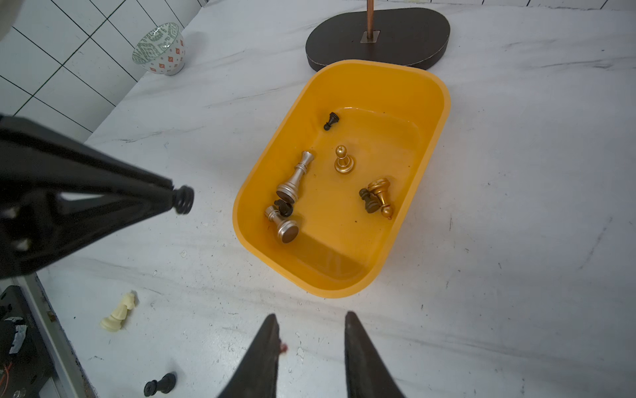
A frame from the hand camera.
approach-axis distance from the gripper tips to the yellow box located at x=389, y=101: 244 millimetres.
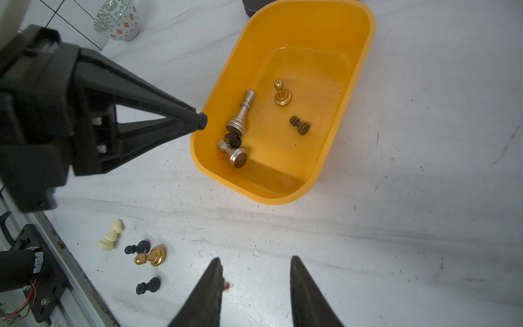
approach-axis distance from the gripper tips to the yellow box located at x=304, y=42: 264 millimetres.
